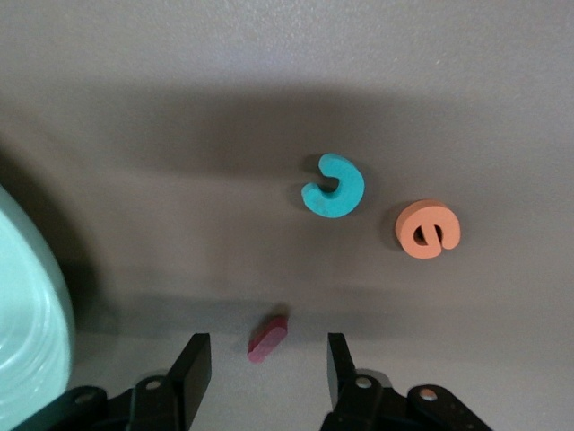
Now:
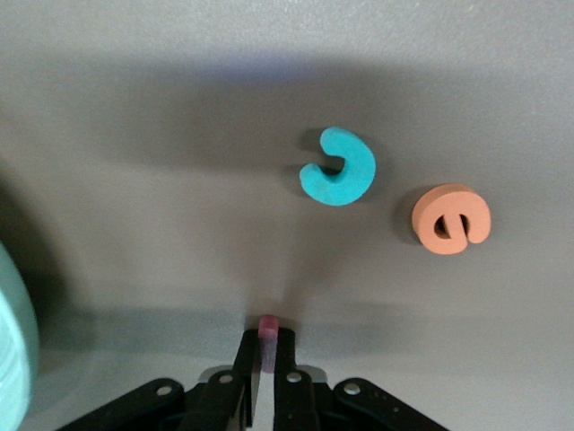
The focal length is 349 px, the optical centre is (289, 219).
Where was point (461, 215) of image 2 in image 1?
[435, 226]
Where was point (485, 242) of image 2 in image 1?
[456, 248]
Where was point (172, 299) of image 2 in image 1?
[190, 298]
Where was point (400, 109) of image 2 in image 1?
[384, 140]
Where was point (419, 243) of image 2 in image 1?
[401, 249]
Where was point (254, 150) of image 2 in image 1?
[264, 172]
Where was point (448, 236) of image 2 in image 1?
[426, 243]
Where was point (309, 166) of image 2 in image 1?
[310, 185]
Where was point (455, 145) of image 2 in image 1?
[429, 168]
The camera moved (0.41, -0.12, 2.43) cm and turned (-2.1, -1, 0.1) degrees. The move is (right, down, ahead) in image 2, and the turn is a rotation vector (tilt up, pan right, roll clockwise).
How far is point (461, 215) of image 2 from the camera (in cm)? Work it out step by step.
Match in image 1: (435, 226)
Lens distortion: small
With the camera's turn undone = (435, 226) rotated by (2.1, 1, -0.1) degrees = (442, 213)
Disparity in x = 442 − 461 = -19 px
Pixels from centre = 442 − 289 = 153 px
Depth = (focal length × move right − pixels from centre × move ahead) / disparity = (349 × 0.41 − 153 × 2.43) / (-19) = (143.09 − 371.79) / (-19) = -228.7 / (-19) = 12.0 cm
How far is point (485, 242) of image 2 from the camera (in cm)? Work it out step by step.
Match in image 1: (456, 248)
Lens distortion: small
With the camera's turn undone = (456, 248) rotated by (2.1, 1, -0.1) degrees = (463, 235)
Disparity in x = 463 − 485 = -22 px
Pixels from centre = 463 − 289 = 174 px
Depth = (focal length × move right − pixels from centre × move ahead) / disparity = (349 × 0.41 − 174 × 2.43) / (-22) = (143.09 − 422.82) / (-22) = -279.73 / (-22) = 12.7 cm
